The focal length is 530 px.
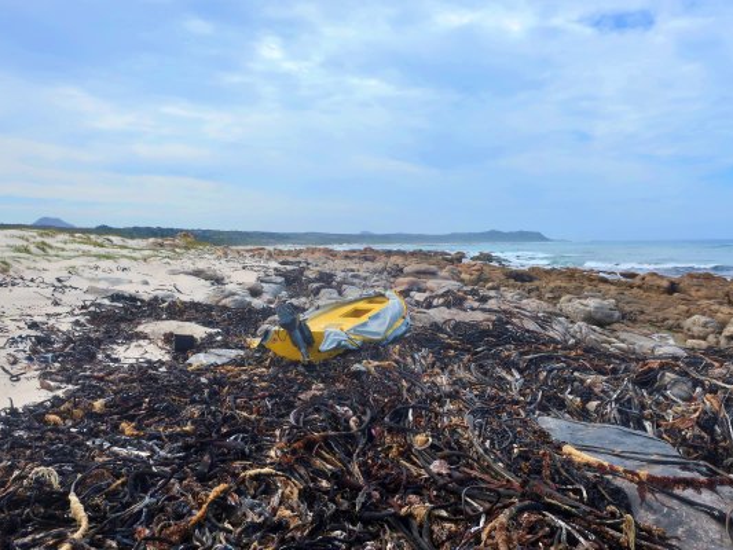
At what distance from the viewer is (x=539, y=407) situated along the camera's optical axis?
485 centimetres

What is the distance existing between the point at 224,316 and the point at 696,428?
720 cm

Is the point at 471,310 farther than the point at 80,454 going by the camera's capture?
Yes

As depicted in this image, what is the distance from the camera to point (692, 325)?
10998mm

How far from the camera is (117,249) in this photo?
2180cm

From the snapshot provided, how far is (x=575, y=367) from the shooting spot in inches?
239

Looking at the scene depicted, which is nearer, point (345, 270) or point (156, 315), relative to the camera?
point (156, 315)

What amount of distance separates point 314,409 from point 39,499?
2.04 meters

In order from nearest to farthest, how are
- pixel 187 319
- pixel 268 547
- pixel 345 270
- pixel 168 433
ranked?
pixel 268 547 < pixel 168 433 < pixel 187 319 < pixel 345 270

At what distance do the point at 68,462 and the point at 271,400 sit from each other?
5.61 ft

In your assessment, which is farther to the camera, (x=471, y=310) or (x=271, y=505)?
(x=471, y=310)

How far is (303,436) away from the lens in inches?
153

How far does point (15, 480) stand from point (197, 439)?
1153 millimetres

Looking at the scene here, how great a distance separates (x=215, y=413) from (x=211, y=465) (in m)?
0.98

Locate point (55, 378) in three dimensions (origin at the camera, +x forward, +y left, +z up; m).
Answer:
(5.71, 3.39, -1.13)

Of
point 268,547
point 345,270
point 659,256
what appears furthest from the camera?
point 659,256

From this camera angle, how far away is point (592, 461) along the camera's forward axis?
3421mm

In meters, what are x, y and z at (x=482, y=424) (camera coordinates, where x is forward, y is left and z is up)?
(4.12, -0.89, -1.16)

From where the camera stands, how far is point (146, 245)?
2793cm

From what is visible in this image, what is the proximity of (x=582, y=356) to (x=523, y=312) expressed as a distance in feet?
10.2

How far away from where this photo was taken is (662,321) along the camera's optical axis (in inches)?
484

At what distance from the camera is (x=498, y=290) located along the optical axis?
1548cm

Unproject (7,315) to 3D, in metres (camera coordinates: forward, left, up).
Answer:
(8.15, 5.59, -0.63)
